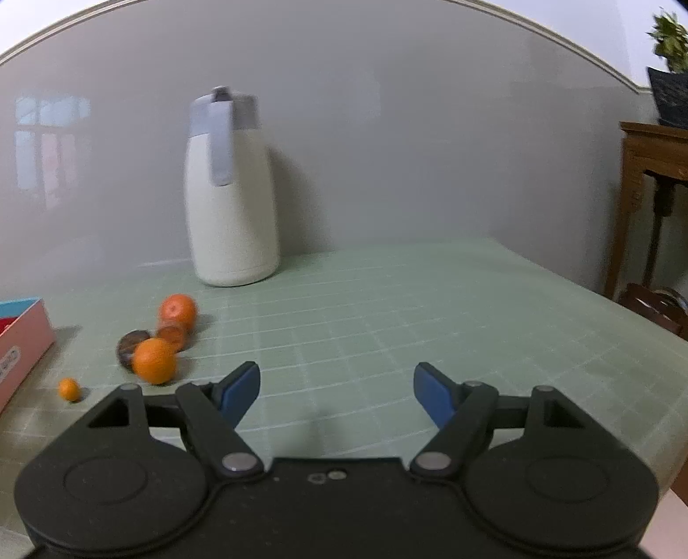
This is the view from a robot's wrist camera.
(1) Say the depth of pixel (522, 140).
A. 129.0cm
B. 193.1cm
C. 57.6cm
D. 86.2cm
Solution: C
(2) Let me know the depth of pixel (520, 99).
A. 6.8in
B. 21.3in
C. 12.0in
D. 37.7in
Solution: B
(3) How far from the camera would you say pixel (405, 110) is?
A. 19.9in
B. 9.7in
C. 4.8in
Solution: A
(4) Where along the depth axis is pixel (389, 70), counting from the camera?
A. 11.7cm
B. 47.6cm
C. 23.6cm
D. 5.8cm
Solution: B
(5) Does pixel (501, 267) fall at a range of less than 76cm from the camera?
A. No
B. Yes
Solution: B
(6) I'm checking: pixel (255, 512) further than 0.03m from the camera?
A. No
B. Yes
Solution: B
